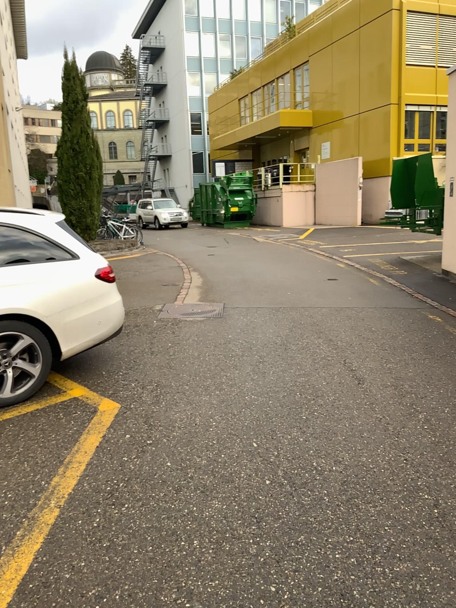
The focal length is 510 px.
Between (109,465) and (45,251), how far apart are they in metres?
2.01

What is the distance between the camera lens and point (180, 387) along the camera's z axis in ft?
13.3

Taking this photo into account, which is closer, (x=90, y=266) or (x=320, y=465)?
(x=320, y=465)

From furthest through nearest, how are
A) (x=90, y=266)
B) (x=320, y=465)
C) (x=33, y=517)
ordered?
1. (x=90, y=266)
2. (x=320, y=465)
3. (x=33, y=517)

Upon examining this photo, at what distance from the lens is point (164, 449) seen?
3111mm

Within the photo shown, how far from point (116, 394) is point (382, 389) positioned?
207 centimetres

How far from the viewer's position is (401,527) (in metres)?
2.37

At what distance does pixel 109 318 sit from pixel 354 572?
2887 millimetres

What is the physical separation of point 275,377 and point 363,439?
1.15 meters

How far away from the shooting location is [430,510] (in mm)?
2490

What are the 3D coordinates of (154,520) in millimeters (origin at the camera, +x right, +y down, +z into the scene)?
(-350, 1073, 2443)

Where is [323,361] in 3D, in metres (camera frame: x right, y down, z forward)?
(0.87, 0.58, 4.61)

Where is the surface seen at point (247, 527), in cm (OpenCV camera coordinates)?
(9, 108, 239)

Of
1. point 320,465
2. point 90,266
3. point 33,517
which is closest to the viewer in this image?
point 33,517

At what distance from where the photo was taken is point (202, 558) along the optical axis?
219 cm

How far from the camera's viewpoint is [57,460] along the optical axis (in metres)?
2.97

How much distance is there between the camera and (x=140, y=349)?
192 inches

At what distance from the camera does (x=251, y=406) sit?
3.71 m

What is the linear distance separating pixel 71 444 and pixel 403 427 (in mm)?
2142

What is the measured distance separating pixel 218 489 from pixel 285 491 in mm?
350

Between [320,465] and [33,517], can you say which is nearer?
[33,517]

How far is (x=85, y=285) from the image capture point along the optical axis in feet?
13.5
